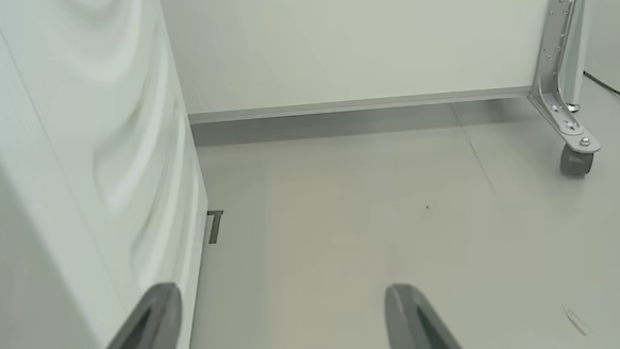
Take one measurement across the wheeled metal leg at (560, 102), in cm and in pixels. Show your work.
Physical size: about 24.7 cm
Edge pixels: (546, 17), (573, 175)
Size in the image = sqrt((573 - 546)^2 + (175 - 17)^2) = 160 px
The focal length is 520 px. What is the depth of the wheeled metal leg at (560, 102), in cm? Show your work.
Depth = focal length * physical size / size in the image = 520 * 24.7 / 160 = 80.3 cm
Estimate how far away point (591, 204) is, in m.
0.730
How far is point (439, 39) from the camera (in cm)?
80.2
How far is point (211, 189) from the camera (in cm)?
84.2
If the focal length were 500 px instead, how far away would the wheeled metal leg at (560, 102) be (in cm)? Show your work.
Depth = focal length * physical size / size in the image = 500 * 24.7 / 160 = 77.2 cm
